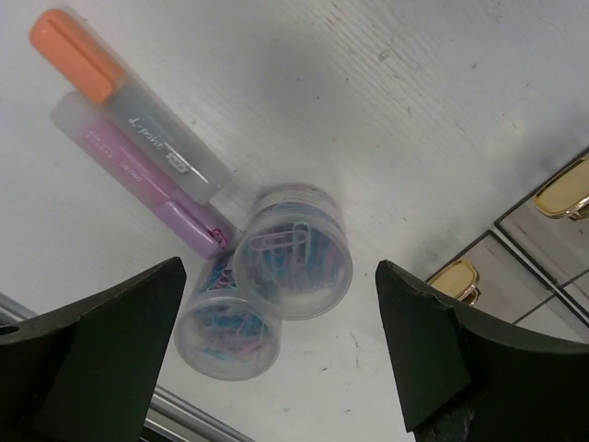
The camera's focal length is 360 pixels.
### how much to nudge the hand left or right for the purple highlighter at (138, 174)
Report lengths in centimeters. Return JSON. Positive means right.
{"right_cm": -8.1}

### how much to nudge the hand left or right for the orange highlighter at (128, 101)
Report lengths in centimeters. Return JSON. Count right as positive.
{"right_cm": -8.0}

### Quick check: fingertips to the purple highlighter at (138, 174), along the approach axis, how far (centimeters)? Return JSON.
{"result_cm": 6.7}

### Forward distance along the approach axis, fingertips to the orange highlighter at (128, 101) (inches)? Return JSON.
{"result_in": 3.3}

